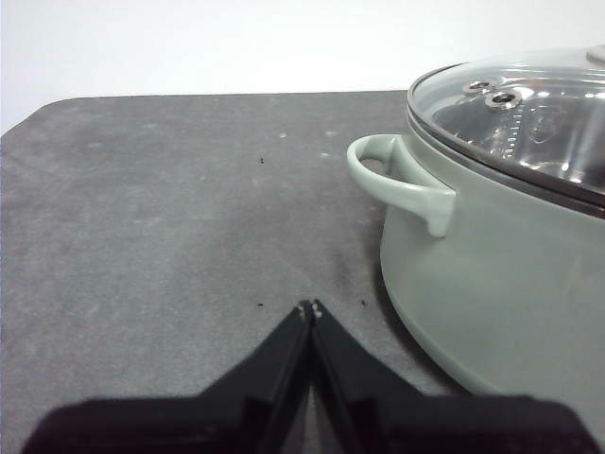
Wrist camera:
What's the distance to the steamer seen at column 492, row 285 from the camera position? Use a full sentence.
From the lens, the steamer seen at column 492, row 285 is about 19.5 cm away.

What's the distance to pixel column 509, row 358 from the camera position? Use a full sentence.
From the lens, pixel column 509, row 358 is about 19.9 cm away.

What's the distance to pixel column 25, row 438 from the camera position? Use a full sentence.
From the lens, pixel column 25, row 438 is about 22.2 cm away.

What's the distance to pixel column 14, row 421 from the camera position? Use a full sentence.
From the lens, pixel column 14, row 421 is about 22.9 cm away.

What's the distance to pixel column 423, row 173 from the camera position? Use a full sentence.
From the lens, pixel column 423, row 173 is about 21.0 cm away.

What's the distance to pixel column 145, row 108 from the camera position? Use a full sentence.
From the lens, pixel column 145, row 108 is about 67.3 cm away.

